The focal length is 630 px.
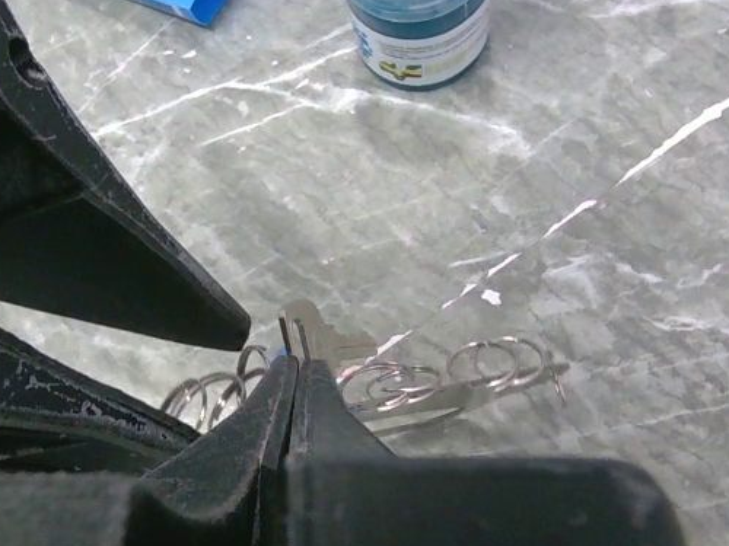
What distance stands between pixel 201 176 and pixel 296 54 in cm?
8.0

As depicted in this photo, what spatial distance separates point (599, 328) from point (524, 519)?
253mm

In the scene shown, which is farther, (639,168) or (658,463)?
(639,168)

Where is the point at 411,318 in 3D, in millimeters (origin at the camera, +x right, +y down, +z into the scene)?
(21, 20, 281)

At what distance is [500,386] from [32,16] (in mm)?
334

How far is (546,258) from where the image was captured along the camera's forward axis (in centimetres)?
28.0

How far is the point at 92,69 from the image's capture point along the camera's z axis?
0.346 metres

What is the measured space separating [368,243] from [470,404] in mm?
85

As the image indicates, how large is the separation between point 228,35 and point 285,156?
0.267ft

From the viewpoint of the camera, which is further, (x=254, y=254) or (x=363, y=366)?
(x=254, y=254)

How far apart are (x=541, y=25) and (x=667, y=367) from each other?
170 mm

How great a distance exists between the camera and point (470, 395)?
0.268 metres

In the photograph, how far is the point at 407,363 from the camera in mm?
276

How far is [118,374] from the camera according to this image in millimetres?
293

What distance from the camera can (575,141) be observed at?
29.4 centimetres

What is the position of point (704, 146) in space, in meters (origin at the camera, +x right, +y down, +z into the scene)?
(0.148, -0.055, 0.285)

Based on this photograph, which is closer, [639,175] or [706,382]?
[706,382]

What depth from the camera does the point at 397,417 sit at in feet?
0.885

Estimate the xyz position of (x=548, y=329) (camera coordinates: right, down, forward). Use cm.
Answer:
(7.8, 2.4, 27.2)

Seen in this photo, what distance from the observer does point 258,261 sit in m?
0.299

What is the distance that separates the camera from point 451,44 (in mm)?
281

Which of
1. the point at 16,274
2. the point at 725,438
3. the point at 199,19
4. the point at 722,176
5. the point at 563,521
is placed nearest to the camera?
the point at 563,521

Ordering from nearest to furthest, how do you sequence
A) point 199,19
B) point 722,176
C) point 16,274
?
point 16,274 < point 722,176 < point 199,19
